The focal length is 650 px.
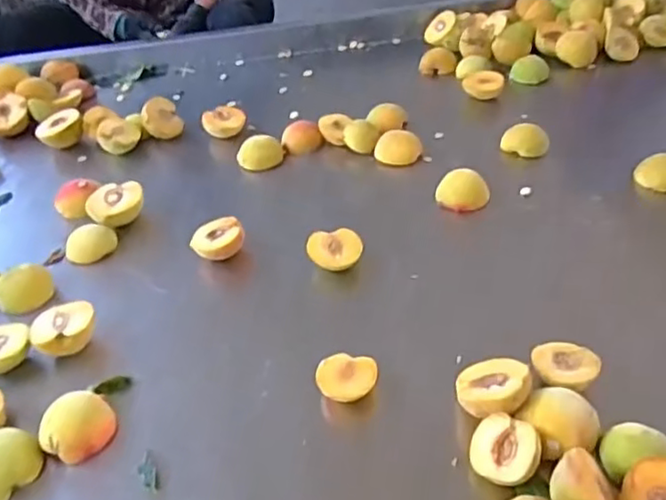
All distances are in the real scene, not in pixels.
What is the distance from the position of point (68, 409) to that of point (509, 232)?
48.9 centimetres

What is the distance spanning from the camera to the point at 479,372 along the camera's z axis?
56.1cm

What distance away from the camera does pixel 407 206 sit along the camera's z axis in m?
0.799

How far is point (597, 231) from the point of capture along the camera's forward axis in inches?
28.47

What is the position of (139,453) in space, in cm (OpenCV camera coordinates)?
(-16.8, 17.6, 56.2)

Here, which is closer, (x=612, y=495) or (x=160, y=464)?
(x=612, y=495)

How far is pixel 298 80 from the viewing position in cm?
110.9

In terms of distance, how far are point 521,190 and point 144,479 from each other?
54.0 cm

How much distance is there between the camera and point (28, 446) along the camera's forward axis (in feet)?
1.807

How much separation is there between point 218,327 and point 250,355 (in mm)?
56

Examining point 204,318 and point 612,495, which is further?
point 204,318

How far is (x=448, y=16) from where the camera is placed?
115.7cm

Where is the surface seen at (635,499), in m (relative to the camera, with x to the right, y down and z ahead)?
(0.217, 0.179, 0.463)

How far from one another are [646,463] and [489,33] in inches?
31.97

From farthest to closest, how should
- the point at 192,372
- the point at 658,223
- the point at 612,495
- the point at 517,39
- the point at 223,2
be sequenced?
1. the point at 223,2
2. the point at 517,39
3. the point at 658,223
4. the point at 192,372
5. the point at 612,495

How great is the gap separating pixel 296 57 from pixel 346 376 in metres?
0.779

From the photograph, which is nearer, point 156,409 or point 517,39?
point 156,409

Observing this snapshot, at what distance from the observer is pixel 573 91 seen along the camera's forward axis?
1017 millimetres

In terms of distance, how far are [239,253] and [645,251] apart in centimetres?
45.4

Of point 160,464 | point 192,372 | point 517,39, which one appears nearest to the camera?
point 160,464

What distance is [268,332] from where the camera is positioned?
2.193ft

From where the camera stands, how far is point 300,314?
684 millimetres

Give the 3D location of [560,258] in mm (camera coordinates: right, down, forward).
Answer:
(244, 9, 691)
